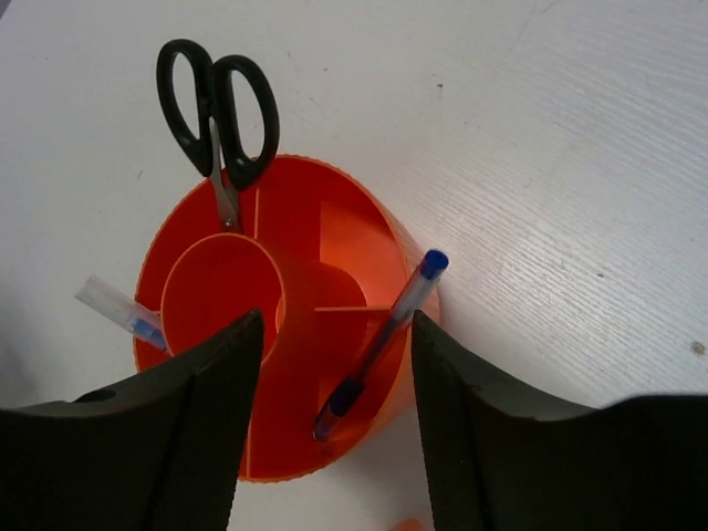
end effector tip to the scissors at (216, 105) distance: 10.6 cm.
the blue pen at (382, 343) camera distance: 17.6 cm.
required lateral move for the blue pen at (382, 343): Right.
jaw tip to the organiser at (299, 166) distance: 8.9 cm.
